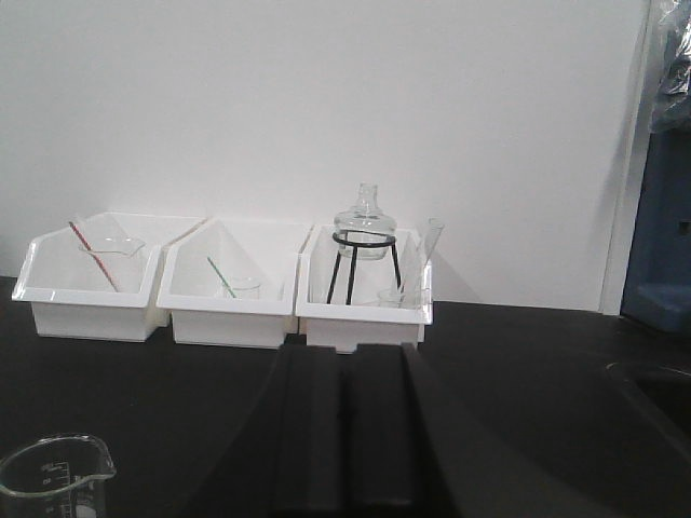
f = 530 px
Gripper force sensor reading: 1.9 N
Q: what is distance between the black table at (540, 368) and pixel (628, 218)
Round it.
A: Roughly 34 centimeters.
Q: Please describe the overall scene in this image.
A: A dark work surface stands before a plain, light-coloured wall, with three white bins in a row towards the back holding clear vessels, thin red and green rods, and a dark three-legged stand. A clear beaker with markings stands at the lower left, and dark, blurred gripper fingers extend into the view from the bottom centre. At the right edge there is a blue object with clear plastic material above it.
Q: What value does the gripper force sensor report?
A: 1.9 N
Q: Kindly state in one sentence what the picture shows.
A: The picture shows a robot gripper's view of a dark work surface with clear laboratory-style vessels, some of which are held in white bins near a pale wall.
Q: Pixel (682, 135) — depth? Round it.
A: Roughly 75 centimeters.
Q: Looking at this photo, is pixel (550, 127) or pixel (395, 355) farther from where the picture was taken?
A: Pixel (550, 127).
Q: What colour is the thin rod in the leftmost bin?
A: The thin rod in the leftmost bin is red.
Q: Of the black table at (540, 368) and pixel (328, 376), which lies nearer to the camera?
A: Pixel (328, 376).
